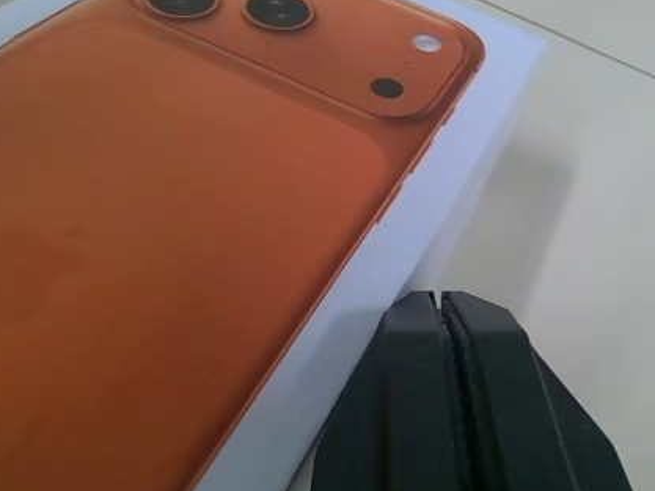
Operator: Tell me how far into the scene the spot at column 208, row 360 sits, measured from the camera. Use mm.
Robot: Looking through the camera, the spot at column 208, row 360 is about 83 mm away.
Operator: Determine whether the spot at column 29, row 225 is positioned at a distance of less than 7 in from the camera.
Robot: Yep
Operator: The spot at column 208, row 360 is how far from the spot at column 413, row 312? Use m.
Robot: Going straight from the spot at column 413, row 312 to the spot at column 208, row 360 covers 0.029 m.
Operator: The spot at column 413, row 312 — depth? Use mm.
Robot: In this image, the depth of the spot at column 413, row 312 is roughly 87 mm.
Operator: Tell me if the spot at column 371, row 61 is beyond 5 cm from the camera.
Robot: Yep
